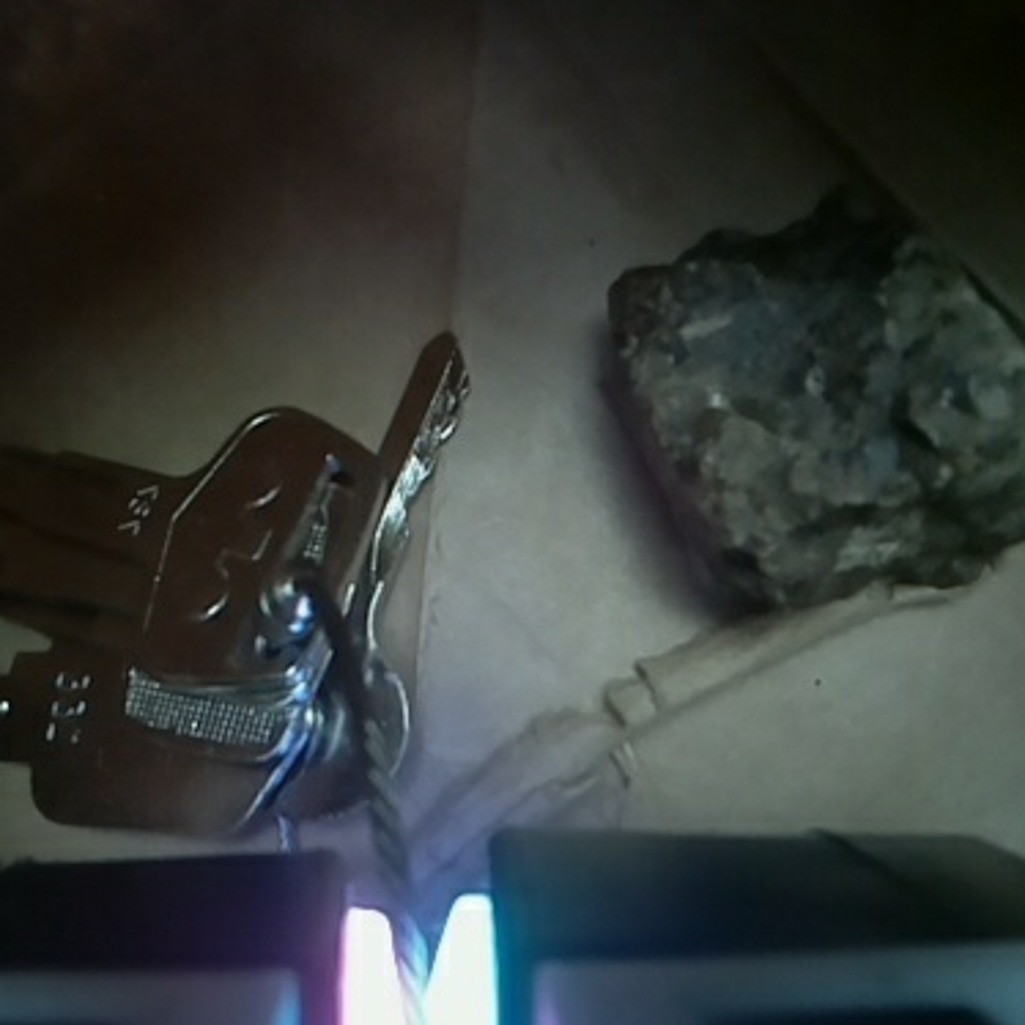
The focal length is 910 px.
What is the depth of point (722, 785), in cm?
9.0
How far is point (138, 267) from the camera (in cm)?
9.7
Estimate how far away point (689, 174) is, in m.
0.091
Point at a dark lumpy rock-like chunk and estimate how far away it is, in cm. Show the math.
Position in the image: (845, 423)
Endpoints: (667, 491), (1008, 321)
Apparent size = √((1008 − 667)² + (491 − 321)²) = 381 px
True size ≈ 2.6 cm
Distance from the camera = focal length × true size ÷ apparent size = 910 × 2.6 ÷ 381 = 6.2 cm
